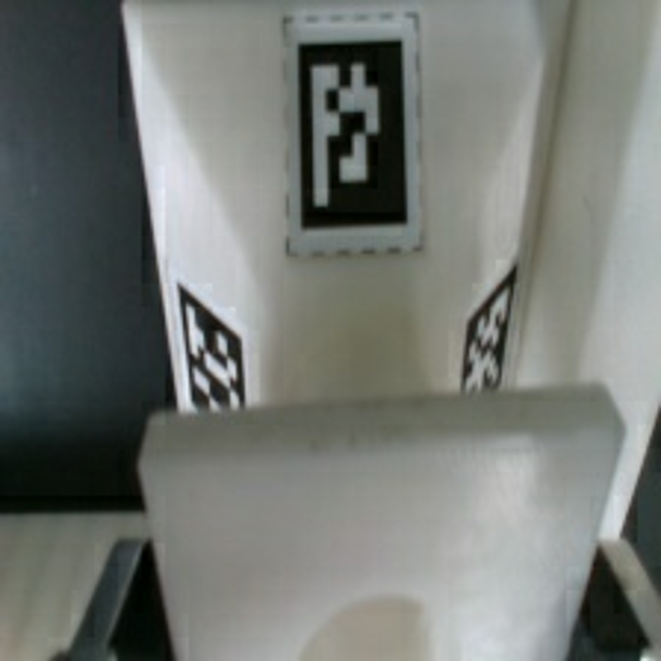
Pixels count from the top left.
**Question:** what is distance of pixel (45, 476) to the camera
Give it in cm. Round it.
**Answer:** 14 centimeters.

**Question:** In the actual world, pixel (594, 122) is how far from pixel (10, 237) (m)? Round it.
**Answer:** 0.13 meters.

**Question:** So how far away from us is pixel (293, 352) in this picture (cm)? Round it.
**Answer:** 9 centimeters.

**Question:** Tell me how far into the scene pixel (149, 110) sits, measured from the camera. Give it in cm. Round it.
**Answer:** 9 centimeters.

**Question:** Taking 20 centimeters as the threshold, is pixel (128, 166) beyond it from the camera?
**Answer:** No.

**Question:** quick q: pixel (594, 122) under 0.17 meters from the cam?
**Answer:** Yes.

